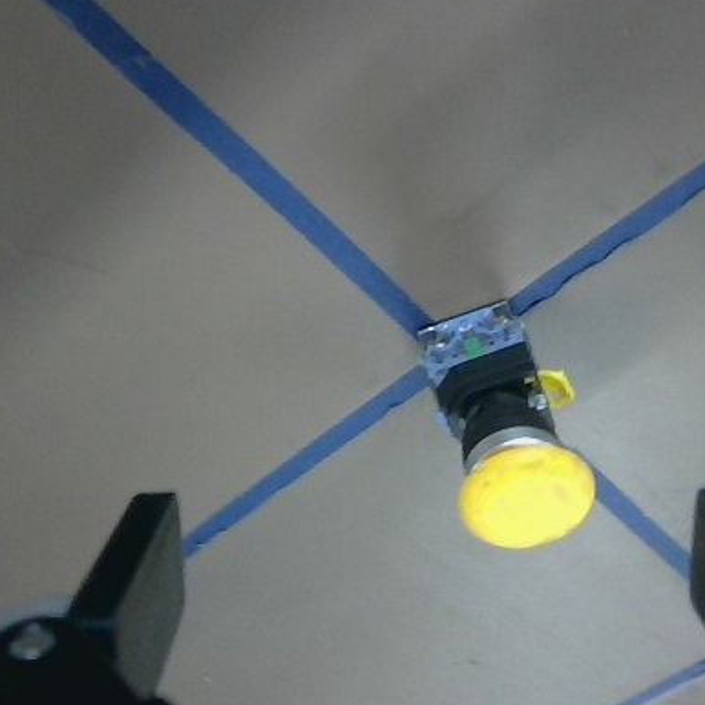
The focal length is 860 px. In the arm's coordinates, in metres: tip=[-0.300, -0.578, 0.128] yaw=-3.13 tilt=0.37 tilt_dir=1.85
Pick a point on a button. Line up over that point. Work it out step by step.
Button: pixel (505, 452)
Going straight down, the gripper lands at: (374, 205)
Gap right in the picture ≈ 0.028 m
Gap up in the picture ≈ -0.043 m
Picture right, in the arm's axes = (cos(yaw), sin(yaw)) = (cos(-3.13), sin(-3.13)) = (-1.000, -0.012)
Picture up, in the arm's axes = (-sin(yaw), cos(yaw)) = (0.012, -1.000)
Move = gap right · picture right + gap up · picture up = 0.028 · (-1.000, -0.012) + (-0.043) · (0.012, -1.000) = (-0.029, 0.043) m
Target = tip + move = (-0.300, -0.578) + (-0.029, 0.043) = (-0.329, -0.535) m
Length of the move = √((-0.029)² + 0.043²) = 0.052 m
Already lined up (within 0.02 m)? 0.052 ≥ 0.02, so no
